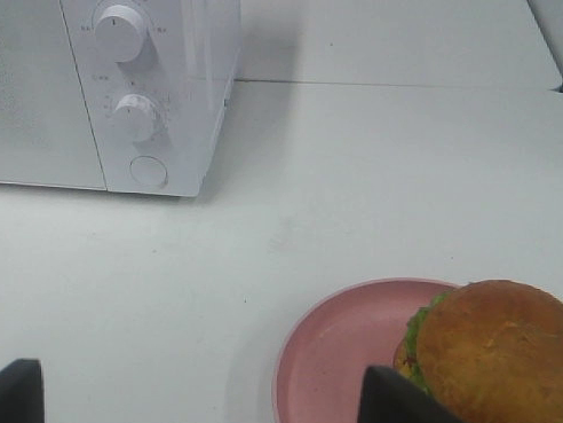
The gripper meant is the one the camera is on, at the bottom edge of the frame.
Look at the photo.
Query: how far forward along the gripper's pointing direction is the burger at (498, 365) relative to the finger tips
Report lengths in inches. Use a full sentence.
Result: Along the gripper's pointing direction, the burger at (498, 365) lies ahead of the fingertips by 6.7 inches.
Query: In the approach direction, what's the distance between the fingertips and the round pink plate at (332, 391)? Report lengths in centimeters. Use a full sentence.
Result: Only counting the approach direction, the round pink plate at (332, 391) is forward of the fingertip plane by 24.4 centimeters.
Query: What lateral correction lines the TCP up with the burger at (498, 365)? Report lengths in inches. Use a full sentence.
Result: To line the gripper up with the burger at (498, 365), it needs to move 6.4 inches to the right.
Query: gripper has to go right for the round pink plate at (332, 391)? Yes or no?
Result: Yes.
